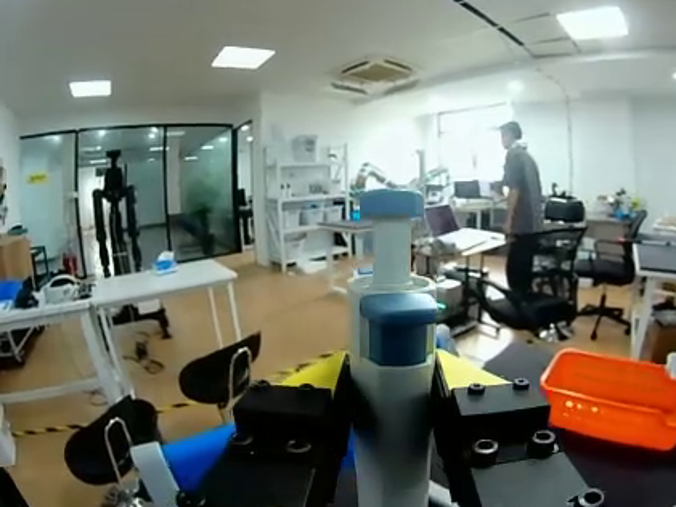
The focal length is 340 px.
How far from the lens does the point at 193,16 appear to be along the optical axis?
2.164 m

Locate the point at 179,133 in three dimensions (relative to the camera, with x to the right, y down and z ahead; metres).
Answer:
(-2.688, -1.883, 4.952)

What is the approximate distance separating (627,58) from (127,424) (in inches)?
181.94

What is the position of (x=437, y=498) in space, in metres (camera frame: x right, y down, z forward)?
(0.119, 0.339, 0.363)

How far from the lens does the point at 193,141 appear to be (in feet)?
16.766

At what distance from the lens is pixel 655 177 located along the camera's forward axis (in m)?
3.018

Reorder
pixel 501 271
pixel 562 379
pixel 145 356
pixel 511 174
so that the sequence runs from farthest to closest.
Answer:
pixel 501 271 → pixel 145 356 → pixel 511 174 → pixel 562 379

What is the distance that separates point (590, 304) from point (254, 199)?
4455mm

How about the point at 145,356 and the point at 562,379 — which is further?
the point at 145,356

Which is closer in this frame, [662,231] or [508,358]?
[508,358]

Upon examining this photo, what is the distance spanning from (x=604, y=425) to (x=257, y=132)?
4.954 m

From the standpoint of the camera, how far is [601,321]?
2.181 m

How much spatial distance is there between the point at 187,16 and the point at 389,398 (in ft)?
10.352

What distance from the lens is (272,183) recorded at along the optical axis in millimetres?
4669

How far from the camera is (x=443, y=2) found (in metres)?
2.076

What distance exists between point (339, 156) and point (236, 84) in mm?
1906

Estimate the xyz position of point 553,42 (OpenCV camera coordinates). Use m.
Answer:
(2.111, -2.137, 2.442)

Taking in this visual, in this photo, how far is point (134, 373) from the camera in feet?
6.731

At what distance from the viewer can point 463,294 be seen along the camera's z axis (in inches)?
106.58

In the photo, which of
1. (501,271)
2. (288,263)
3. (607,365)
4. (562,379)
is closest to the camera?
(607,365)

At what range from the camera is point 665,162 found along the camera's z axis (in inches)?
112.52

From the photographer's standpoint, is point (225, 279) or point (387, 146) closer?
point (225, 279)

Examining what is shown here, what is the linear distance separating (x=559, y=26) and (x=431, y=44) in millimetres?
1357
